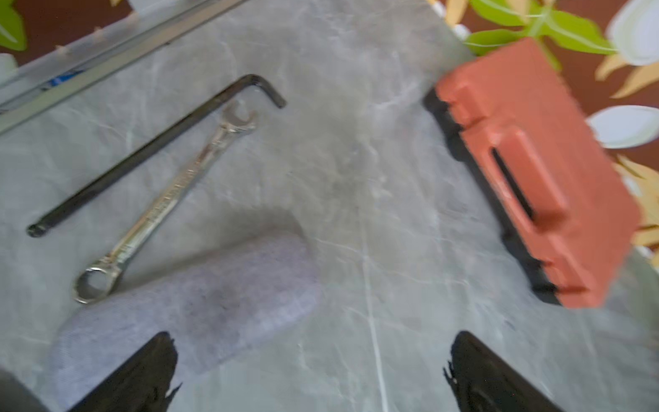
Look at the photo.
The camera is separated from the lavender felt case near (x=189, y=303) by 17 cm.
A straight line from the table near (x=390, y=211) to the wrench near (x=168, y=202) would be 20 cm long.
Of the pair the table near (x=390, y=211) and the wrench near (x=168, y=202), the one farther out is the table.
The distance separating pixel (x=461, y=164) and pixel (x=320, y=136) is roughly 18 cm.
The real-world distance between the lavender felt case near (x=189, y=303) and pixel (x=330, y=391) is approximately 13 cm.
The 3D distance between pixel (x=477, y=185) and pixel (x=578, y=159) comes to 12 cm.
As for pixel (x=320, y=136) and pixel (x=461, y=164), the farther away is pixel (x=461, y=164).
